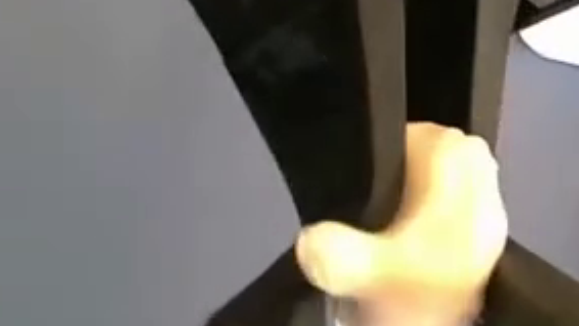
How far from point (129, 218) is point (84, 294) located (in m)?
0.044

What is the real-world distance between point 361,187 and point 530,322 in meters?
0.030

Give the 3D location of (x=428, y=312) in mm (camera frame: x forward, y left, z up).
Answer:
(95, -20, -22)

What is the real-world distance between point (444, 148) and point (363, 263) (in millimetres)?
23

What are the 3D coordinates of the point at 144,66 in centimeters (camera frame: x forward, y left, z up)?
(38.1, 8.2, 5.5)

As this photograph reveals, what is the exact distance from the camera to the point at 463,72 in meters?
0.123

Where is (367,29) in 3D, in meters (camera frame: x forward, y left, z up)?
(0.093, -0.011, 0.019)

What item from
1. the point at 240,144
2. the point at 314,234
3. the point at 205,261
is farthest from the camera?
the point at 240,144

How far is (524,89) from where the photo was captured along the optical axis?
0.492m

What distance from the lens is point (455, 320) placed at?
96 mm

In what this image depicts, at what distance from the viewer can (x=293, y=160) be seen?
0.101 m

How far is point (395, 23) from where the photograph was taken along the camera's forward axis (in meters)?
0.097

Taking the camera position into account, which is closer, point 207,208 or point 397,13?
point 397,13

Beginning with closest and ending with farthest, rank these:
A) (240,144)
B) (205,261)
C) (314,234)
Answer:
(314,234)
(205,261)
(240,144)

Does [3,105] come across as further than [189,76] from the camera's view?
No

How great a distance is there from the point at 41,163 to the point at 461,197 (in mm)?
268

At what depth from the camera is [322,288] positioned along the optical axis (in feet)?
0.301

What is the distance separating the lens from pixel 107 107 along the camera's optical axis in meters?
0.355

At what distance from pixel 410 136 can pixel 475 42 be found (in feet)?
0.106

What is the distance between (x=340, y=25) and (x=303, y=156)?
0.066ft

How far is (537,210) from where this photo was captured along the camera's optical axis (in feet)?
1.363

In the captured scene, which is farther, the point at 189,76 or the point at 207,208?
the point at 189,76

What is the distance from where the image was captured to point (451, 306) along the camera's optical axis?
94mm
